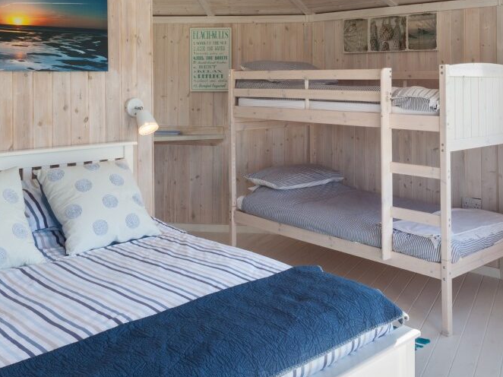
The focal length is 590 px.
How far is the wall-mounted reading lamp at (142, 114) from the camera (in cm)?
358.6
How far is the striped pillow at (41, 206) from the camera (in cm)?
300.4
